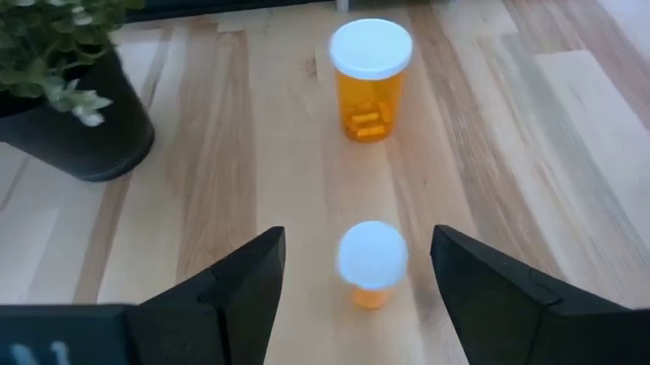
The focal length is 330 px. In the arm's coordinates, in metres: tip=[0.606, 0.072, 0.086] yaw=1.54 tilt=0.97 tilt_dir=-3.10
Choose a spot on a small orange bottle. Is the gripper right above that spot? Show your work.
Small orange bottle: pixel (371, 265)
Spot straight below the gripper: (363, 263)
Gap right in the picture ≈ 0.003 m
Gap up in the picture ≈ -0.001 m
Picture right, in the arm's axes = (cos(yaw), sin(yaw)) = (cos(1.54), sin(1.54)) = (0.031, 1.000)
Picture up, in the arm's axes = (-sin(yaw), cos(yaw)) = (-1.000, 0.031)
Move = gap right × picture right + gap up × picture up = 0.003 × (0.031, 1.000) + (-0.001) × (-1.000, 0.031) = (0.001, 0.003) m
New position = tip + move = (0.606, 0.072) + (0.001, 0.003) = (0.607, 0.075) m
Distance to move = √(0.001² + 0.003²) = 0.003 m
Lined up (within 0.02 m)? 0.003 < 0.02, so yes
